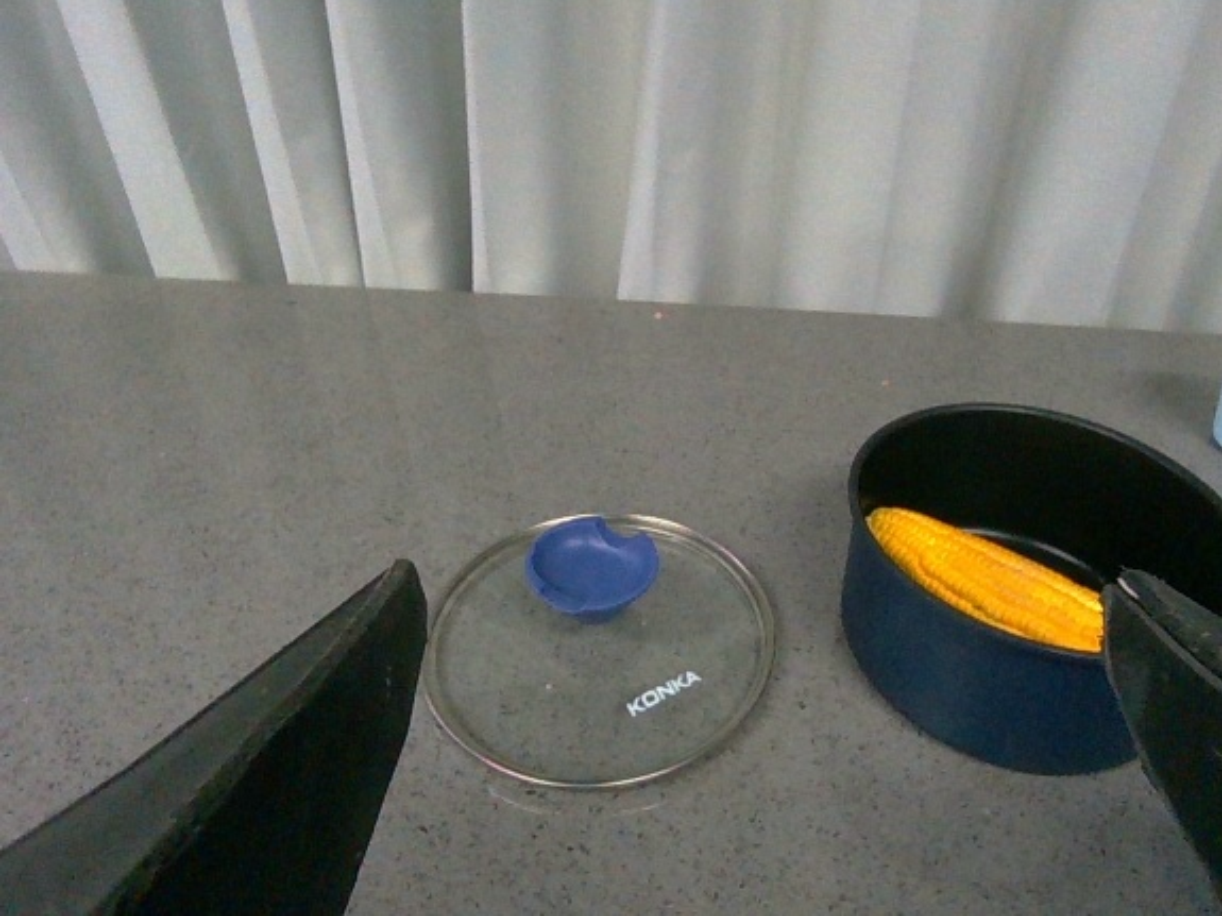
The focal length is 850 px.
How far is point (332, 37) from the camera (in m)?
0.618
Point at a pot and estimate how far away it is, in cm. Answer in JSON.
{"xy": [1002, 683], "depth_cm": 32.5}
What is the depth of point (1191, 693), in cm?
8.4
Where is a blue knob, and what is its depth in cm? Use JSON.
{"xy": [593, 566], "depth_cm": 39.2}
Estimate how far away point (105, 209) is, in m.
0.774
